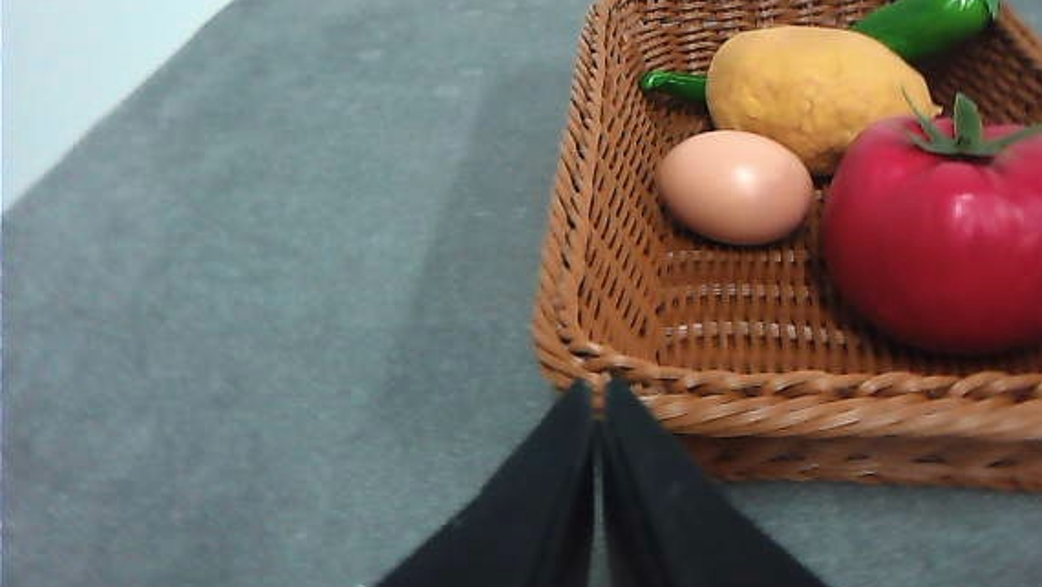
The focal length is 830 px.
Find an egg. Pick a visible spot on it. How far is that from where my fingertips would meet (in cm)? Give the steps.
Where the fingertips would meet: pixel (605, 403), depth ≈ 12.3 cm
Egg: pixel (733, 183), depth ≈ 30.7 cm
Forward = object depth − fingertip depth = 30.7 − 12.3 = 18.4 cm
Right of the fingertips ≈ 4.9 cm
Down from the fingertips ≈ -3.7 cm
Total distance = √(forward² + right² + down²) = √(18.4² + 4.9² + (-3.7)²) = 19.4 cm
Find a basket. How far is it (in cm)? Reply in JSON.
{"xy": [622, 315], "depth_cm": 26.8}
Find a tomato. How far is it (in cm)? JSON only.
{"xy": [966, 231], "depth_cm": 23.5}
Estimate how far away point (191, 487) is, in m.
0.256
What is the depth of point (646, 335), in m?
0.281
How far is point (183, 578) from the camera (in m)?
0.230
